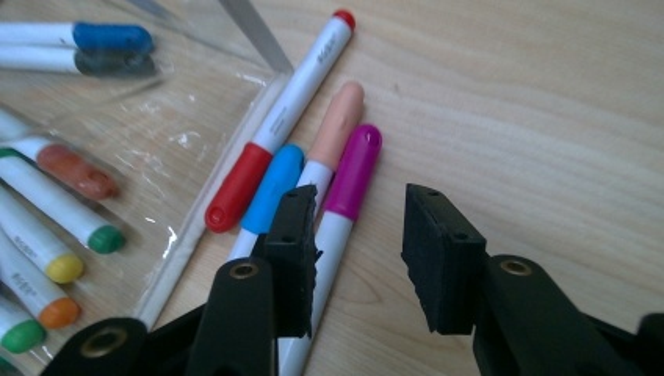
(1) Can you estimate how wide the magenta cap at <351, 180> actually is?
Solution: approximately 1.6 cm
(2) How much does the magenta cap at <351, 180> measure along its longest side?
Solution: approximately 4.5 cm
